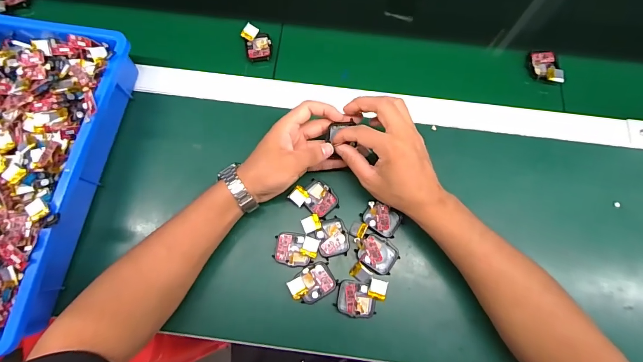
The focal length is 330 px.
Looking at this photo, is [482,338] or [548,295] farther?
[482,338]

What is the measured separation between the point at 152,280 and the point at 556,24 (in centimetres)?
97.0

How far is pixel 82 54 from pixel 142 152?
0.450ft

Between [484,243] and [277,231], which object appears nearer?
[484,243]

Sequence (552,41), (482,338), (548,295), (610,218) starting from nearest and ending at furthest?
(548,295)
(482,338)
(610,218)
(552,41)

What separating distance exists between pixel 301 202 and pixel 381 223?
0.10 m

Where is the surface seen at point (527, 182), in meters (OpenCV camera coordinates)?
(0.268, 0.002, 0.426)

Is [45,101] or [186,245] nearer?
[186,245]

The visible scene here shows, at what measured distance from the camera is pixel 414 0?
1042 millimetres

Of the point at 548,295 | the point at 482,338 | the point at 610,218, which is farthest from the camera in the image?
the point at 610,218

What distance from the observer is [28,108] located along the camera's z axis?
380 millimetres

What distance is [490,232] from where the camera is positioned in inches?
13.65

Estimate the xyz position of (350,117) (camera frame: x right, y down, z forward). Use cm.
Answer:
(3.3, -7.4, 38.0)

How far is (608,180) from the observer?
1.374 ft

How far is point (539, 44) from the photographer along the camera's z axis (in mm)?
828

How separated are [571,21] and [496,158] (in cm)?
57.6

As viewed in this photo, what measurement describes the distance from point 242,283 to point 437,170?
0.954 feet

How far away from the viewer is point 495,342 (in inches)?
14.28

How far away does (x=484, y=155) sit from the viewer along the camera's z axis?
0.44m

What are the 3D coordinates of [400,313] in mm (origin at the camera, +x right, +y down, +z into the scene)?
(93, 157, 389)

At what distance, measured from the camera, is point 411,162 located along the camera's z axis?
33.9 cm

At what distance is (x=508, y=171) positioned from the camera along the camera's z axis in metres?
0.43

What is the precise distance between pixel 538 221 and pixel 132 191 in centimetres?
53.9
